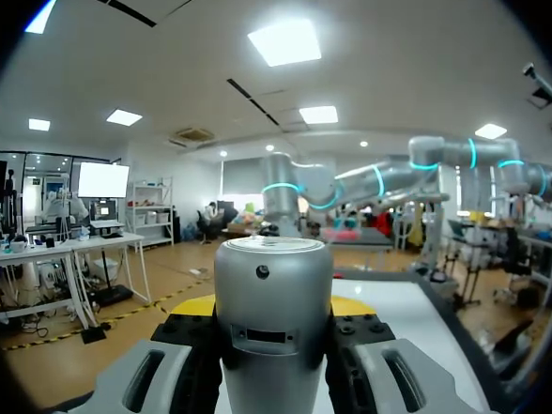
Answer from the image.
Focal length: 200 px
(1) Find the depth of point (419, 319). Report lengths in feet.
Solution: 1.2
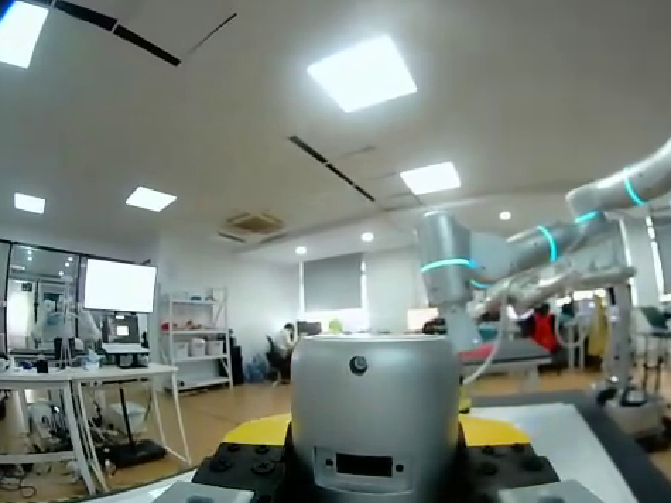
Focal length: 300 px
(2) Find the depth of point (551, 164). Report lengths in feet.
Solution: 8.8
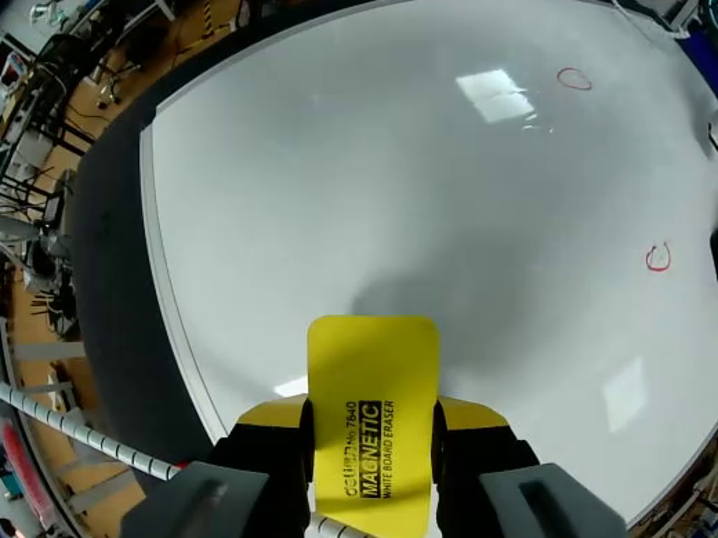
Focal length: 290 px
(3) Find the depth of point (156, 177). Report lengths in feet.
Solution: 0.6
